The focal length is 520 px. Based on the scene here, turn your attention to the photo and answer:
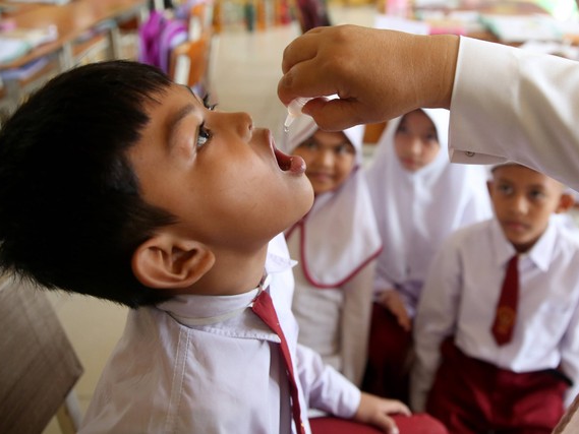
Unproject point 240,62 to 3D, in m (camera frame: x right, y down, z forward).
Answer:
(-0.47, -1.50, 5.00)

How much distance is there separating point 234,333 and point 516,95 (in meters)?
0.45

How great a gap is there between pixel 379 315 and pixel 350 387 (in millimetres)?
677

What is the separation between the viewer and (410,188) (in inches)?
70.1

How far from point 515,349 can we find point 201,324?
3.15 feet

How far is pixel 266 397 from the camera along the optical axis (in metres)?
0.70

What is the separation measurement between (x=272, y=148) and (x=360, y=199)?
861mm

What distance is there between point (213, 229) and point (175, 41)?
1.99 m

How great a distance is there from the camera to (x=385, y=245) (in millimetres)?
1790

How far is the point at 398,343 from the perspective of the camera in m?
1.57

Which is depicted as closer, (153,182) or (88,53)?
(153,182)

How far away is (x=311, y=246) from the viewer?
59.1 inches

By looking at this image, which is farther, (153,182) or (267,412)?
(267,412)

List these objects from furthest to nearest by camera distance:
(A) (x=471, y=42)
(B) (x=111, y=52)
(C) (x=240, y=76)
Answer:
(C) (x=240, y=76)
(B) (x=111, y=52)
(A) (x=471, y=42)

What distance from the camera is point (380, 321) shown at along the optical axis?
161 centimetres

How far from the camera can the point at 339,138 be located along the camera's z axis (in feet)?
4.86

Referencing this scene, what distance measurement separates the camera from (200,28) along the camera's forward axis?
264 cm

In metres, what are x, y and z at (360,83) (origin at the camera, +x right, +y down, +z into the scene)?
(0.07, -0.13, 0.52)

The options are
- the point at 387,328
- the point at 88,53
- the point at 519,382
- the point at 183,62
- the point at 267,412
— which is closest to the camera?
the point at 267,412

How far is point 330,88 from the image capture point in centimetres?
54

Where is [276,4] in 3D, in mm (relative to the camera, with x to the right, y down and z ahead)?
(-160, -2557, 6198)

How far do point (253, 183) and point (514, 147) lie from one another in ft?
0.98
